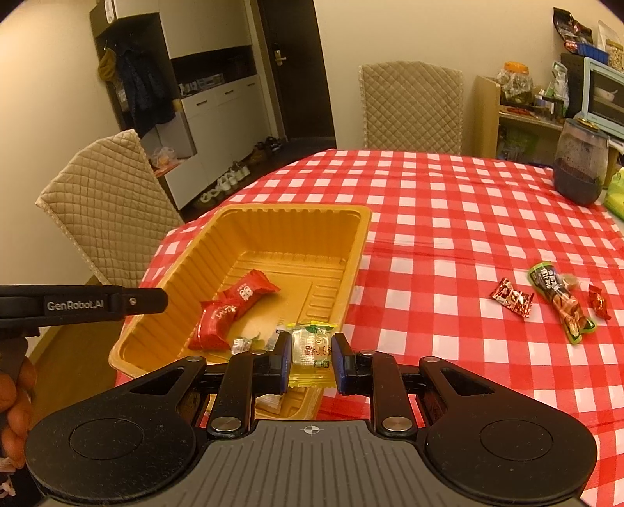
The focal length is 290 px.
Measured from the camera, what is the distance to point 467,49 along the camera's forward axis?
2.922 feet

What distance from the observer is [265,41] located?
2.435 m

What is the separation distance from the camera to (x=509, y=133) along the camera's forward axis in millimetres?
1036

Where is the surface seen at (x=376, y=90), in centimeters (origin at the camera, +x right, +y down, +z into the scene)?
(26.9, -73.2, 101.0)

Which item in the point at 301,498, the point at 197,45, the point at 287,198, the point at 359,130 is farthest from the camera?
the point at 197,45

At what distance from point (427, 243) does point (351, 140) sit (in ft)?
4.081

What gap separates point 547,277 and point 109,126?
2499mm

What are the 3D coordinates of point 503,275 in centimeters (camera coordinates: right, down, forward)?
(24.1, 0.8, 30.9)

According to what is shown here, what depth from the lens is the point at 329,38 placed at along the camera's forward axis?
3.583 ft

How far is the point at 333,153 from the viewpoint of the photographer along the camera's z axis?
67.8cm

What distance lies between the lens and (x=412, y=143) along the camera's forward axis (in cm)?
110.5

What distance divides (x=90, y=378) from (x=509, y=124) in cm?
249.8

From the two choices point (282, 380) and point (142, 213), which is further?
point (142, 213)

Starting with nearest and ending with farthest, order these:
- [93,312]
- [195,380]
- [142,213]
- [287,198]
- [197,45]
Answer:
[195,380] < [93,312] < [287,198] < [142,213] < [197,45]

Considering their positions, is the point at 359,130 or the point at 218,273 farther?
the point at 359,130

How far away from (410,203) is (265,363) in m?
0.430

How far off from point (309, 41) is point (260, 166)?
1.488 m

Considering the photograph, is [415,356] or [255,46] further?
[255,46]

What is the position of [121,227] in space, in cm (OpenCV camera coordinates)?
(-61.2, -13.6, 79.2)

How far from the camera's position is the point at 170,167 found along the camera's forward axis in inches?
77.19

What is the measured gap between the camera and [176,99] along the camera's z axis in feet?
5.975

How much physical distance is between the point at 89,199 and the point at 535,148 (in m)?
1.846

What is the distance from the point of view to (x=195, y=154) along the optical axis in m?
2.115
